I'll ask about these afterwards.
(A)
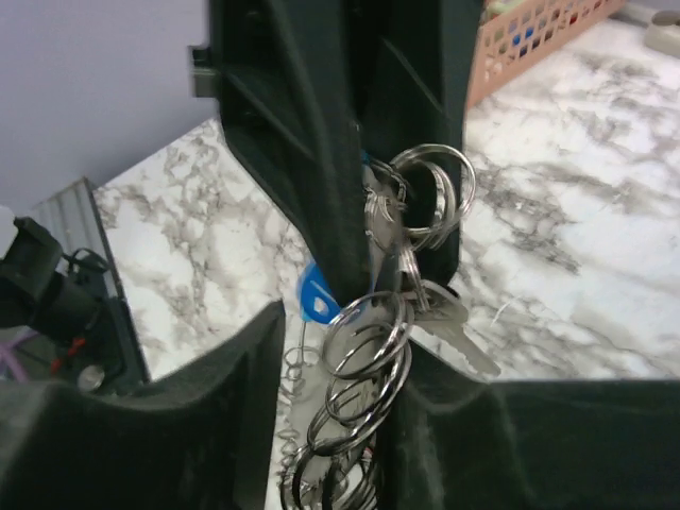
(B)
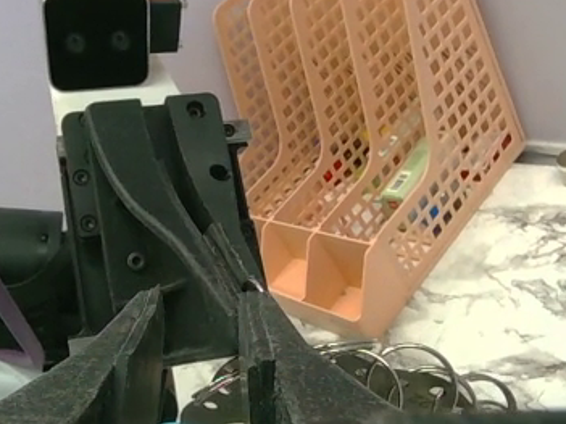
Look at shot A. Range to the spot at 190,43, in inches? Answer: 24.5 inches.
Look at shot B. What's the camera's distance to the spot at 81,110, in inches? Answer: 10.0 inches.
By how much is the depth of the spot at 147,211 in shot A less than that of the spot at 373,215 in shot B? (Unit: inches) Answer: 6.2 inches.
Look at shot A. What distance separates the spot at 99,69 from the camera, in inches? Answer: 23.1 inches.
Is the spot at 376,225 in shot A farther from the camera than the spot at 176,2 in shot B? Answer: Nope.
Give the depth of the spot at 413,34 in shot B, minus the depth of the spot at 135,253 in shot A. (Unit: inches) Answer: 3.5 inches.
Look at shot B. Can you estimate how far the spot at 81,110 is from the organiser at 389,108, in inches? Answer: 20.6 inches.
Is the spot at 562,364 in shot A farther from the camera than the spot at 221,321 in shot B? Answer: Yep.
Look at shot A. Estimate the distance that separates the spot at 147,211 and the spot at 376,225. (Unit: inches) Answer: 21.2 inches.
